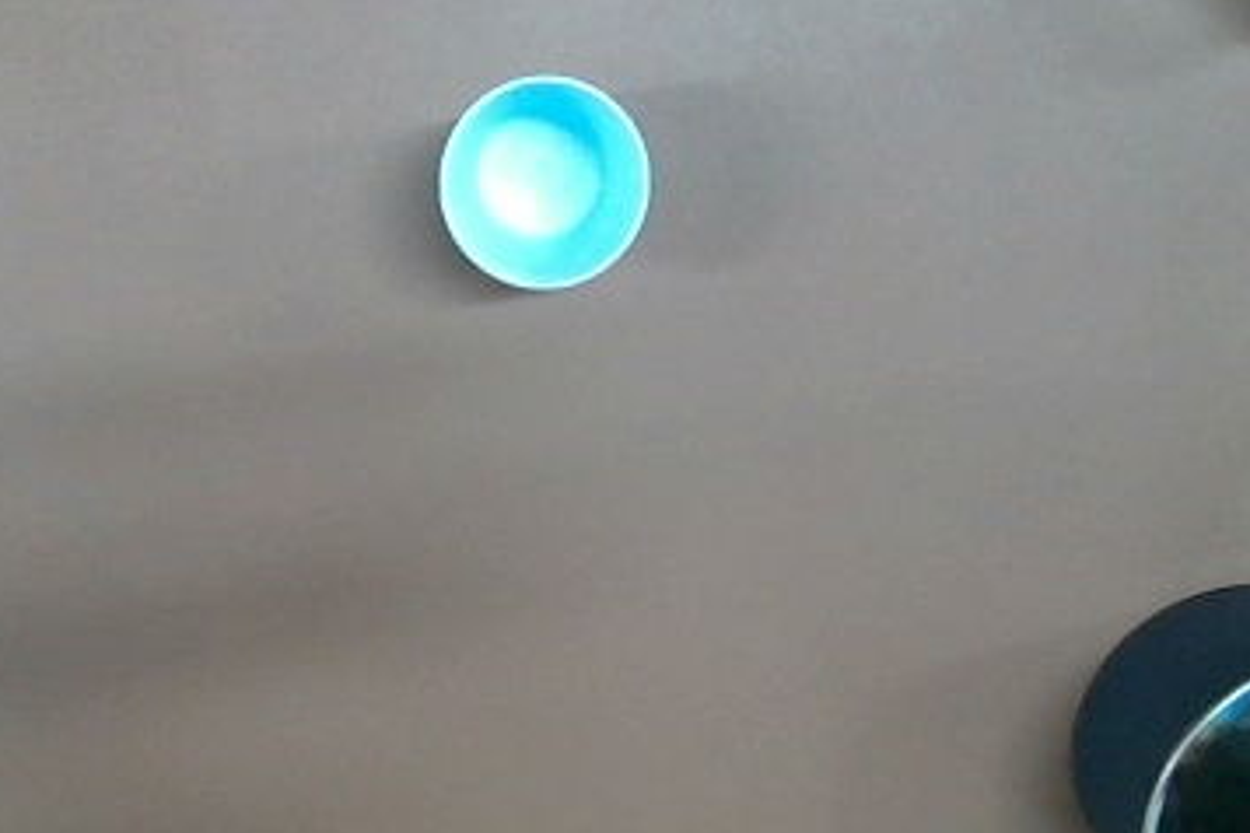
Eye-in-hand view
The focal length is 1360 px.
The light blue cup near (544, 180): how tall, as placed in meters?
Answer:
It stands 0.055 m high.
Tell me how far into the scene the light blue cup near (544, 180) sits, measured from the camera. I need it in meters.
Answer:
It's about 0.541 m away.
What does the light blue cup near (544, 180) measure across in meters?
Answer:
I'd put it at 0.080 m.
